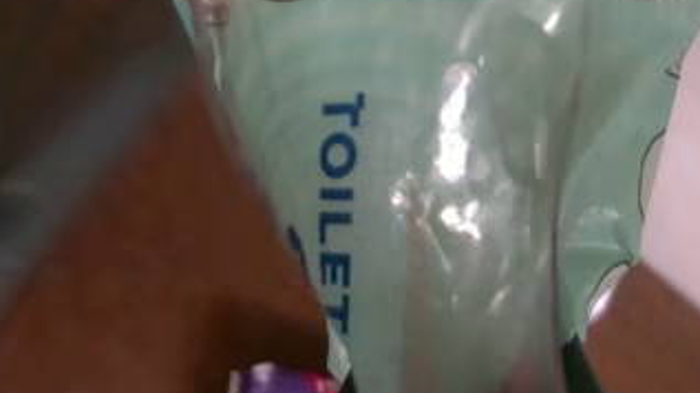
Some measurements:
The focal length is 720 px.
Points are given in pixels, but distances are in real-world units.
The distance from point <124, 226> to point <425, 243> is forty-six centimetres.
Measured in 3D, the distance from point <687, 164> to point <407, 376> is sixty-three centimetres.
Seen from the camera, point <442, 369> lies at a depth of seven centimetres.
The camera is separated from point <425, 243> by seven centimetres.
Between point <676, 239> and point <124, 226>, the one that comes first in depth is point <124, 226>.
